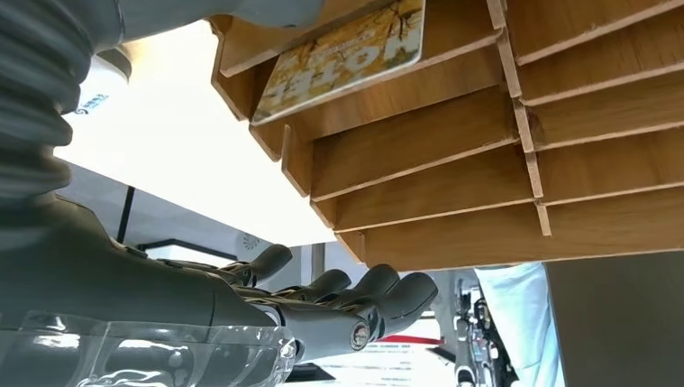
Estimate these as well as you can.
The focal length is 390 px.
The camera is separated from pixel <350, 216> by 20.9 cm.
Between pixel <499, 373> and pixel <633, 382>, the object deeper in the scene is pixel <499, 373>.
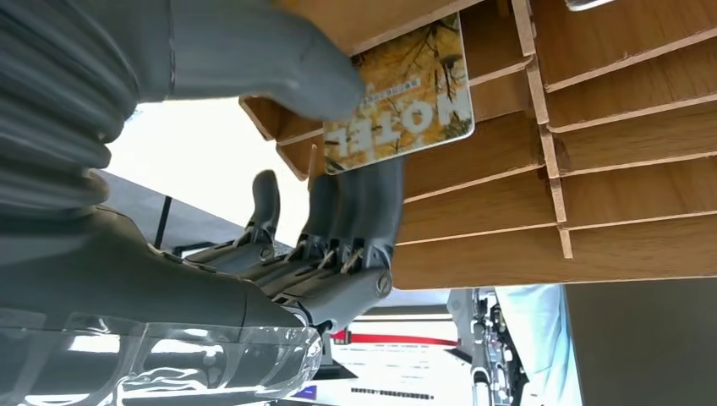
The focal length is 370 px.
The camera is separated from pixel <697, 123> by 12.0 cm.
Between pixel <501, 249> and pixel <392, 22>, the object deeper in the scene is pixel <501, 249>.
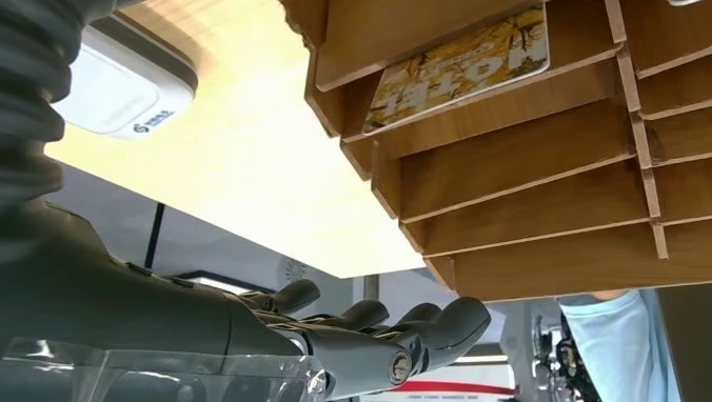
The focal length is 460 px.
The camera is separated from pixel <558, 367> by 197.6 cm.
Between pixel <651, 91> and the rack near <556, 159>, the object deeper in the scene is the rack near <556, 159>.
